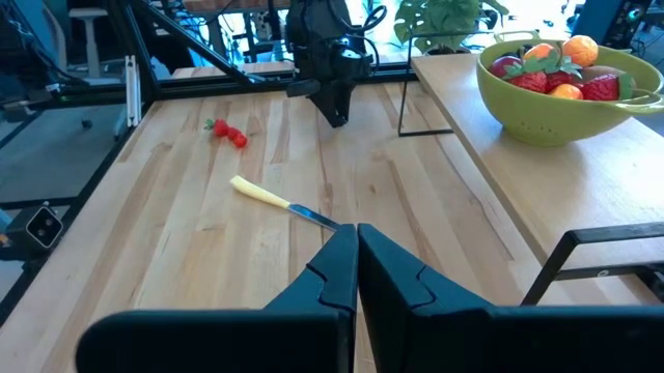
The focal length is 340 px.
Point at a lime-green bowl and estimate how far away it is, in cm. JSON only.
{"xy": [547, 120], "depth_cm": 29.2}
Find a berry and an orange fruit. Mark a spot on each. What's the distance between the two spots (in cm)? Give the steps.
Berry: at (531, 81), depth ≈ 29.8 cm
Orange fruit: at (579, 47), depth ≈ 29.1 cm
Difference in the image plane ≈ 4.7 cm
Depth difference = 29.8 - 29.1 = 0.7 cm
Total distance = √(difference in the image plane² + depth difference²) = √(4.7² + 0.7²) = 4.8 cm
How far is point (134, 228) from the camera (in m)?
0.472
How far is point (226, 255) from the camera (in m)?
0.431
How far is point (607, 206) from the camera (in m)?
0.276
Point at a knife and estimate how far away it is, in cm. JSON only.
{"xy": [250, 190], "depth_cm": 51.1}
